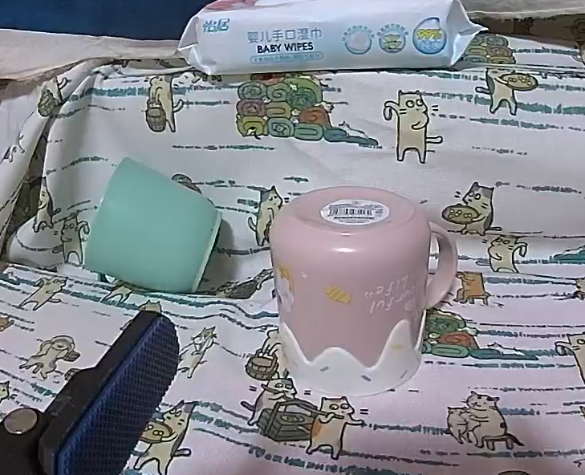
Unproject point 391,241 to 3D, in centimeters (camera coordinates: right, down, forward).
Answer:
(4.6, 0.2, 22.6)

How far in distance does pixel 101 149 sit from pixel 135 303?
5.69 inches

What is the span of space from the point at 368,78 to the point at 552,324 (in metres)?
0.212

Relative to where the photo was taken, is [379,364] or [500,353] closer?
[379,364]

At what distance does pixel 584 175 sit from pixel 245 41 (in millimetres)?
264

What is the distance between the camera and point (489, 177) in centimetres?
32.9

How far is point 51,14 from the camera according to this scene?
37.1 cm

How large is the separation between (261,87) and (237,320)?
0.168 meters

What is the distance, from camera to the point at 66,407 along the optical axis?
0.081 meters

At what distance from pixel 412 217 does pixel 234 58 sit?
0.183 m

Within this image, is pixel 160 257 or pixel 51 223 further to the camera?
pixel 51 223

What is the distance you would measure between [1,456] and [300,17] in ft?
1.031

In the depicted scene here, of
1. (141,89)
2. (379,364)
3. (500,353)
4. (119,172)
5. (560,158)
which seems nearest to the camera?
(379,364)

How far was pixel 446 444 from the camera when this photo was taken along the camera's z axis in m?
0.213

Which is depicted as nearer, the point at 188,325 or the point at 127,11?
the point at 188,325

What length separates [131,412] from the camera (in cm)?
9.5

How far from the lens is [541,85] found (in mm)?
306

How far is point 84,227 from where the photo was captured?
1.403ft

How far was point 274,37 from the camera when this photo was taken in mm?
322

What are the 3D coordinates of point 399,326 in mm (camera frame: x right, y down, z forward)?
(51, 44, 238)

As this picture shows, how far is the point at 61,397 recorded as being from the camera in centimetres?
8.4

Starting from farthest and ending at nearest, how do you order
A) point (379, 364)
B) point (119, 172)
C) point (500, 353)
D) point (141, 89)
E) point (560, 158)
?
point (141, 89) → point (119, 172) → point (560, 158) → point (500, 353) → point (379, 364)

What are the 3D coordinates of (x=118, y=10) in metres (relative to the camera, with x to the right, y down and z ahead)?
(-0.159, -0.189, 0.378)
